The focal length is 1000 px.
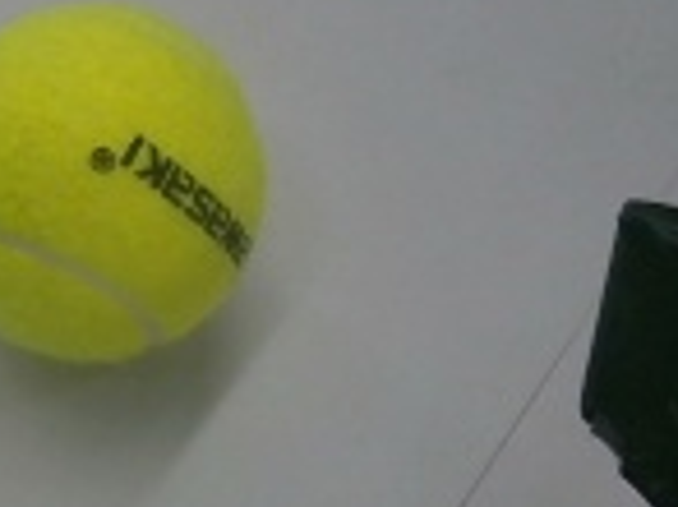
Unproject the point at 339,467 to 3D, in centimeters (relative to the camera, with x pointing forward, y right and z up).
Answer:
(20.6, 0.0, -4.4)

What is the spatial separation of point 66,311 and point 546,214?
13.8cm

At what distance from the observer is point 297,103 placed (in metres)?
0.263

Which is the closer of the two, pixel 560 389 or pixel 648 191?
pixel 560 389

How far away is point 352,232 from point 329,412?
49 millimetres

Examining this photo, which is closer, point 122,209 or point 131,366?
point 122,209

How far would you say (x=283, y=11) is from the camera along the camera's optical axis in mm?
281

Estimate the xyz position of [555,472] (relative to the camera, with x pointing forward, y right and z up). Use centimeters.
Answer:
(22.1, 4.5, -4.7)

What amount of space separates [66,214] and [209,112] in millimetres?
31

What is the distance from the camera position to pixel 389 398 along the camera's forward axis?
0.219 m

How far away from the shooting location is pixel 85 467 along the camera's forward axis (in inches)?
7.43

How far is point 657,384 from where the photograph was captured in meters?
0.100

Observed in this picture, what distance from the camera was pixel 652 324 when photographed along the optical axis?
0.100 metres

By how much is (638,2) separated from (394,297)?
144 mm

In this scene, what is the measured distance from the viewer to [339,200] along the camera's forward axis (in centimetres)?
24.8

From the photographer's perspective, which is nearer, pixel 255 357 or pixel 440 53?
pixel 255 357

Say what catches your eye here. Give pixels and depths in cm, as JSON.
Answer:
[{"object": "ball", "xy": [94, 182], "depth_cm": 15.9}]

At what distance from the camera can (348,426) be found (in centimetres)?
21.2
